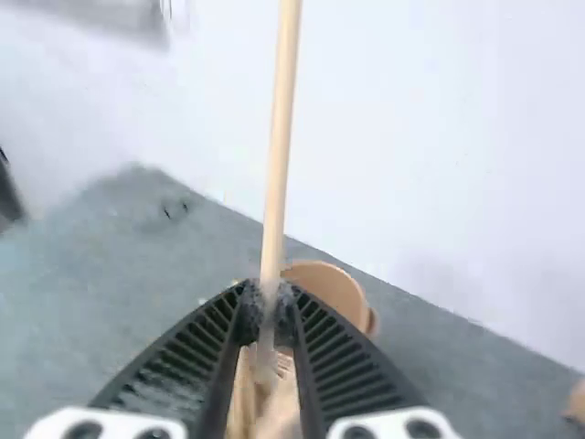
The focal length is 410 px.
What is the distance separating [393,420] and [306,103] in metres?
0.416

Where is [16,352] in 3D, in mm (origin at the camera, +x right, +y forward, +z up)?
(-311, 475, -155)

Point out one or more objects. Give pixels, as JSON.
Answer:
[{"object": "chopstick", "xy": [279, 137]}]

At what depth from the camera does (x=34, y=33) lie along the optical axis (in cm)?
73.7

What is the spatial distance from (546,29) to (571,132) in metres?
0.080

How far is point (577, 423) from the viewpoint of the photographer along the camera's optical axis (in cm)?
36.9

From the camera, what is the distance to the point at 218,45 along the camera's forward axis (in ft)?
1.621

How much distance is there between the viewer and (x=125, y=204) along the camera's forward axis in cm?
67.0

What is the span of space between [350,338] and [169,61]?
0.546 metres

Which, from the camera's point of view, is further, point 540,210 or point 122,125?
point 122,125

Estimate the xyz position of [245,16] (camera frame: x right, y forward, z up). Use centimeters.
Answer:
(-4.7, 44.9, 21.5)

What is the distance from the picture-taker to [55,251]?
1.961 feet

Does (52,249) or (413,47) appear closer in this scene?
(413,47)

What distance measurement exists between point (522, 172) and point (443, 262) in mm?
133

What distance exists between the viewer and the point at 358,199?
18.78 inches

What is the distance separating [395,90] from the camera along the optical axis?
39.0cm

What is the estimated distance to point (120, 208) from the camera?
0.663m

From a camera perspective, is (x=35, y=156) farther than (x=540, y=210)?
Yes
